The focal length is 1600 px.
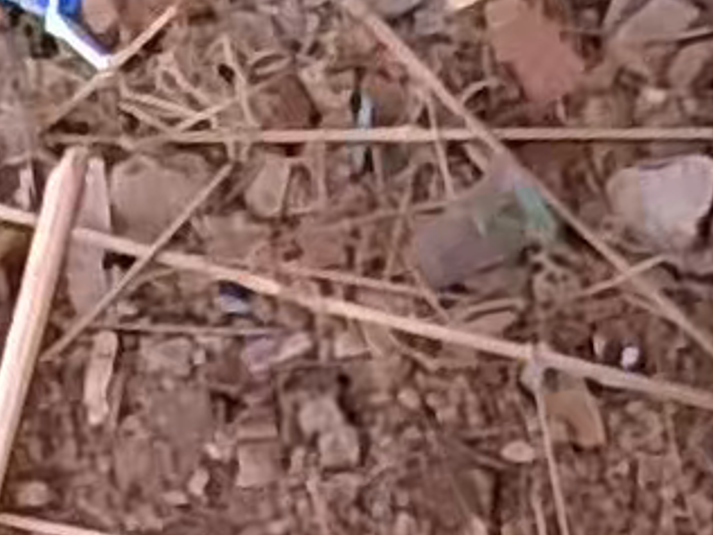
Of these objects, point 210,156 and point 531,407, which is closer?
point 531,407

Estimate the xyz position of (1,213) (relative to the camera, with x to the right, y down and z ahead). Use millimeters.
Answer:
(-238, -36, 1074)

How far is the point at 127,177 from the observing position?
108.4cm

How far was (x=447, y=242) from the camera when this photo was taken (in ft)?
3.471

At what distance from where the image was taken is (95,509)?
38.67 inches

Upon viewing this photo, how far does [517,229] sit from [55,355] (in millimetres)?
315

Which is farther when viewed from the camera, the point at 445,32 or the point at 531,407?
the point at 445,32

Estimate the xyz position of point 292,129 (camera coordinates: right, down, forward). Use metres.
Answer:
(-0.046, -0.098, 1.139)

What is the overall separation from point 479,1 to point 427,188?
0.148 meters

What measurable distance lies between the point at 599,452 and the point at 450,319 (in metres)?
0.137

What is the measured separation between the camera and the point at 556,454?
98.1cm

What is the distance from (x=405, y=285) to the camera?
1.058 metres

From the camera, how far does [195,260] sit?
1062 mm

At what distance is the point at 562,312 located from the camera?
3.464 ft

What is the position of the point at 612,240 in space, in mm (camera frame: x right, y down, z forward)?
(171, -18, 1070)

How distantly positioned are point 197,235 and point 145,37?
0.162 meters

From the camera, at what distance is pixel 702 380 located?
1.013 metres

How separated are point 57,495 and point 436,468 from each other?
23.4 centimetres

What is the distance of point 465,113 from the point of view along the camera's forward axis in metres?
1.101

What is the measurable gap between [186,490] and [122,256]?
0.178 m
